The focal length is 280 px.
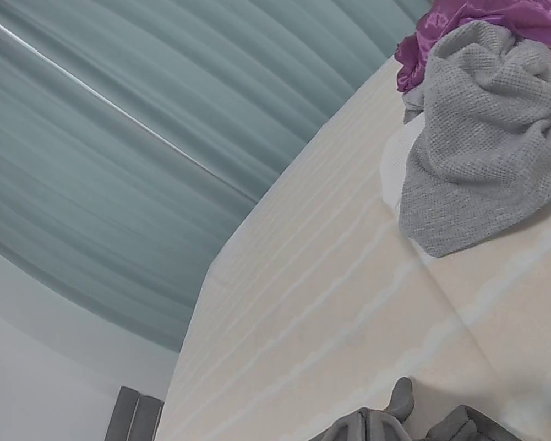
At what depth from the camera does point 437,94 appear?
0.187 metres

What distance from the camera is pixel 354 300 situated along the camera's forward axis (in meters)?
0.286

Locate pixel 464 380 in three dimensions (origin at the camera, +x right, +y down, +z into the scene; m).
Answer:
(0.114, 0.099, 0.132)

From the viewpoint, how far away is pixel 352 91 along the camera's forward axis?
1244 millimetres

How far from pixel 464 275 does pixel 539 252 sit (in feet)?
0.195

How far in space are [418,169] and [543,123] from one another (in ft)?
0.365

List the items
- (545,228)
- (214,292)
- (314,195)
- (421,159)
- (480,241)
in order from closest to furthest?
1. (545,228)
2. (480,241)
3. (421,159)
4. (314,195)
5. (214,292)

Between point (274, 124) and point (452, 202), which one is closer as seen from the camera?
point (452, 202)

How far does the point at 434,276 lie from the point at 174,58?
4.871 feet

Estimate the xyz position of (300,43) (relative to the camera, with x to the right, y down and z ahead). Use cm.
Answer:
(7.0, -78.3, 119.3)

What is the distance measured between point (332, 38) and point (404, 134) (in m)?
1.106

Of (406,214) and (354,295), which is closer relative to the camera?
(406,214)

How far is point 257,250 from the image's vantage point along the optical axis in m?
0.778

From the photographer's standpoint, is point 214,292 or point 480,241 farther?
point 214,292

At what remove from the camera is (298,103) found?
4.300ft

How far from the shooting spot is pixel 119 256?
195.6 centimetres

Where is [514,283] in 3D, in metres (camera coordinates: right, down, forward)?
(0.154, 0.037, 0.139)

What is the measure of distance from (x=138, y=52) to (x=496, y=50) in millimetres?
1549

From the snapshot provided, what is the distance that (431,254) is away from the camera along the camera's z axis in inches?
8.53

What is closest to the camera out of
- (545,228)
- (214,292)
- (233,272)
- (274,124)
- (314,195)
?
(545,228)

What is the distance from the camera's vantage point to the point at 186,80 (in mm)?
1336

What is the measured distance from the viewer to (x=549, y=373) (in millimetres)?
89

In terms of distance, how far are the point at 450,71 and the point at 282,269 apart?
1.370ft
